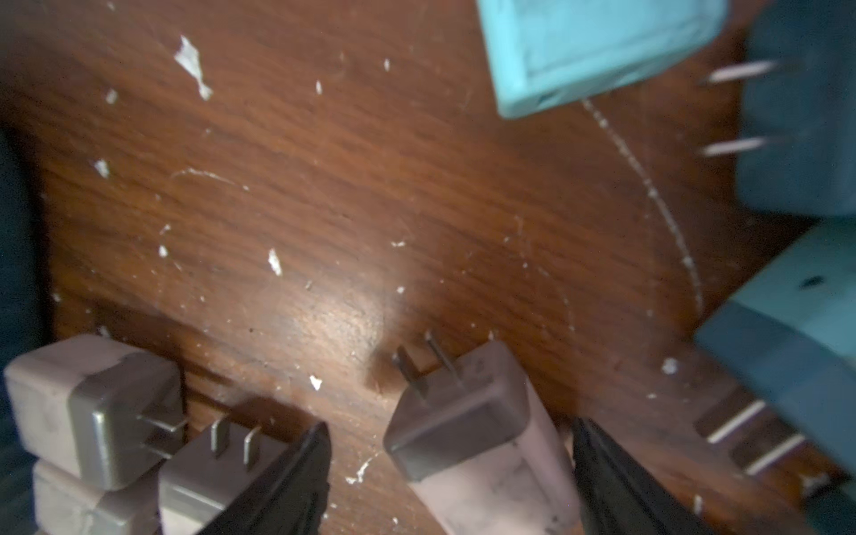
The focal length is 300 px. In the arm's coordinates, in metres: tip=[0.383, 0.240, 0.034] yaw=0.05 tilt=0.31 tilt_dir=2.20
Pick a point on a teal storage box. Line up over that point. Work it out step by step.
Teal storage box: at (566, 51)
Where the gripper would land: (449, 442)
Gap right in the picture ≈ 0.022 m
Gap up in the picture ≈ 0.094 m
Picture right, in the arm's axes = (cos(yaw), sin(yaw)) = (cos(0.05), sin(0.05)) = (0.999, 0.050)
Picture up, in the arm's axes = (-sin(yaw), cos(yaw)) = (-0.050, 0.999)
Move = gap right · picture right + gap up · picture up = 0.022 · (0.999, 0.050) + 0.094 · (-0.050, 0.999) = (0.017, 0.095) m
Goal = tip + move = (0.383, 0.240) + (0.017, 0.095) = (0.400, 0.335) m
Distance to move = √(0.017² + 0.095²) = 0.097 m
Lined up before the move (within 0.02 m)? 0.097 ≥ 0.02, so no
